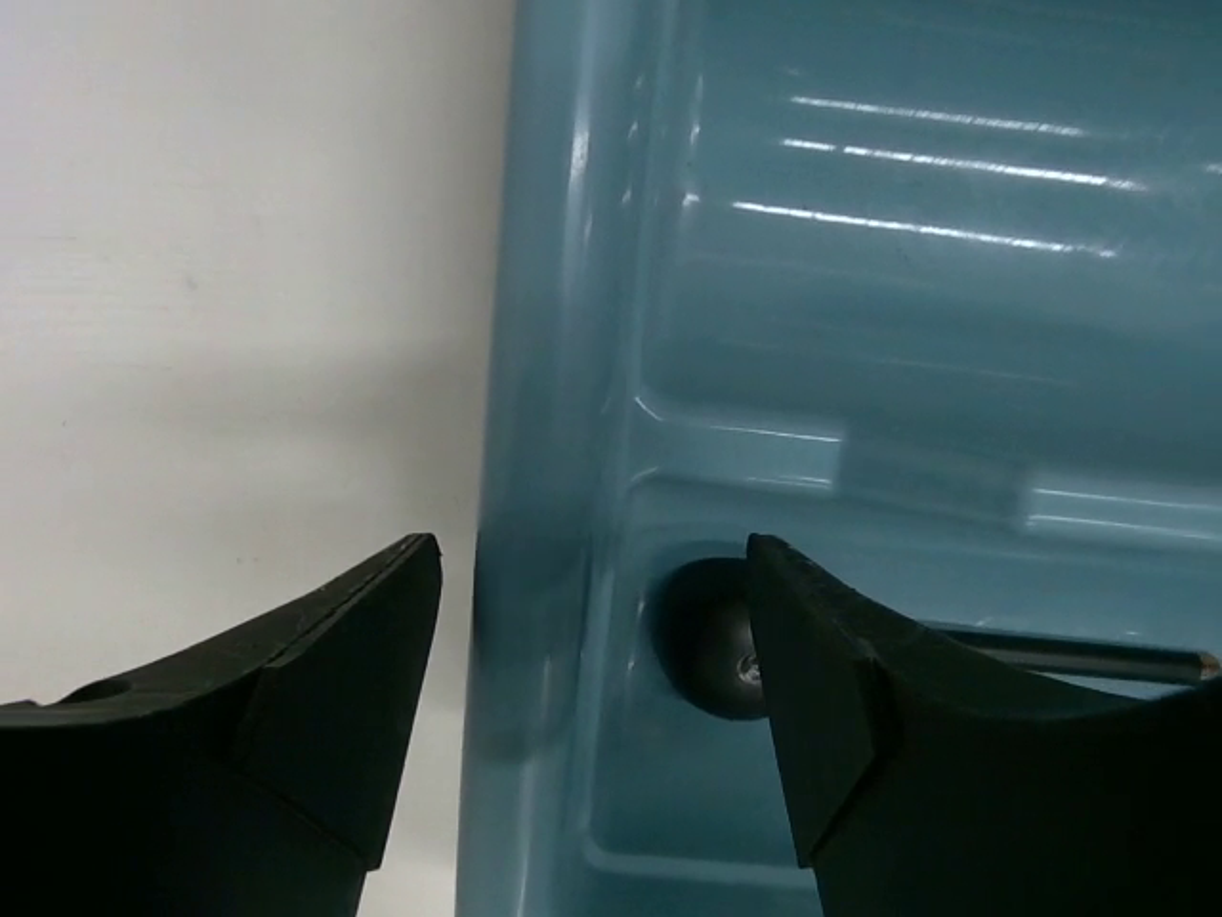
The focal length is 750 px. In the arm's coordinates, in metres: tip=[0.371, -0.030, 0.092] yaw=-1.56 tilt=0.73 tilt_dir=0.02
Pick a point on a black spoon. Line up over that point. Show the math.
Black spoon: at (703, 646)
Going straight down, the gripper lands at: (596, 499)
Error right in the picture ≈ 0.030 m
Error up in the picture ≈ -0.042 m
Picture right, in the arm's axes = (cos(yaw), sin(yaw)) = (cos(-1.56), sin(-1.56)) = (0.011, -1.000)
Picture up, in the arm's axes = (-sin(yaw), cos(yaw)) = (1.000, 0.011)
Move = error right * picture right + error up * picture up = 0.030 * (0.011, -1.000) + (-0.042) * (1.000, 0.011) = (-0.042, -0.030) m
Target = tip + move = (0.371, -0.030) + (-0.042, -0.030) = (0.329, -0.060) m
Distance to move = sqrt((-0.042)^2 + (-0.030)^2) = 0.052 m
Already lined up (within 0.02 m)? 0.052 >= 0.02, so no
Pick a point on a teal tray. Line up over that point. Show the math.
Teal tray: at (917, 344)
Going straight down, the gripper lands at: (596, 499)
Error right in the picture ≈ 0.087 m
Error up in the picture ≈ 0.040 m
Picture right, in the arm's axes = (cos(yaw), sin(yaw)) = (cos(-1.56), sin(-1.56)) = (0.011, -1.000)
Picture up, in the arm's axes = (-sin(yaw), cos(yaw)) = (1.000, 0.011)
Move = error right * picture right + error up * picture up = 0.087 * (0.011, -1.000) + 0.040 * (1.000, 0.011) = (0.041, -0.087) m
Target = tip + move = (0.371, -0.030) + (0.041, -0.087) = (0.412, -0.117) m
Distance to move = sqrt(0.041^2 + (-0.087)^2) = 0.096 m
Already lined up (within 0.02 m)? 0.096 >= 0.02, so no
